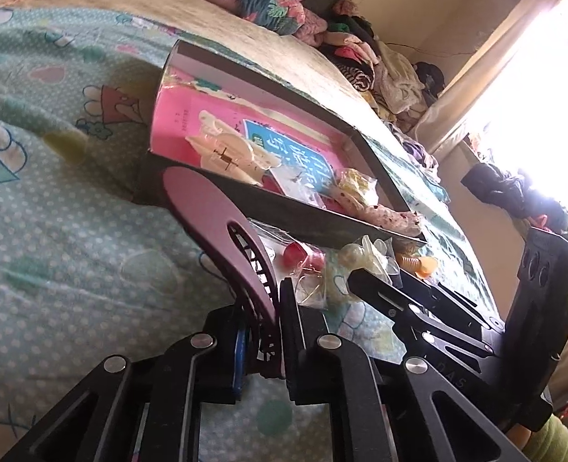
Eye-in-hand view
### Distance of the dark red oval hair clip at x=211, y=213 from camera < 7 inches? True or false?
True.

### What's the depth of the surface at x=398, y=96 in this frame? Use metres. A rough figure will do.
1.60 metres.

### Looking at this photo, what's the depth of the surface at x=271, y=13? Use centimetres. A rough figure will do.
92 centimetres.

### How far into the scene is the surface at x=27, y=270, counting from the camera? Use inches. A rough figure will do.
3 inches.

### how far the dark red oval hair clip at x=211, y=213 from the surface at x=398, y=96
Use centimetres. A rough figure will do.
193 centimetres.

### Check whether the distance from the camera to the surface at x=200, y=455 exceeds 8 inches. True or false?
False.

